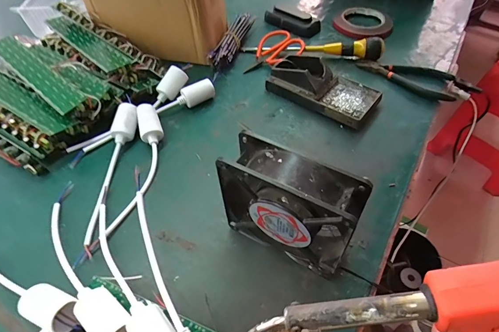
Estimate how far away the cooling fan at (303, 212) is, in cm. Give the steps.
Edges: (215, 161), (357, 223)
Actual size ≈ 14.1 cm
Size in the image = √((357 - 215)² + (223 - 161)²) = 155 px
Focal length ≈ 310 px
Depth = focal length × actual size / size in the image = 310 × 14.1 / 155 = 28.2 cm
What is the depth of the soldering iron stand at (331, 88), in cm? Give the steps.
Edges: (272, 67), (371, 111)
Actual size ≈ 16.1 cm
Size in the image = √((371 - 272)² + (111 - 67)²) = 108 px
Depth = focal length × actual size / size in the image = 310 × 16.1 / 108 = 46.2 cm
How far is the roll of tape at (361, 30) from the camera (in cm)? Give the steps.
Edges: (332, 23), (393, 23)
Actual size ≈ 11.6 cm
Size in the image = 393 - 332 = 61 px
Depth = focal length × actual size / size in the image = 310 × 11.6 / 61 = 59.0 cm
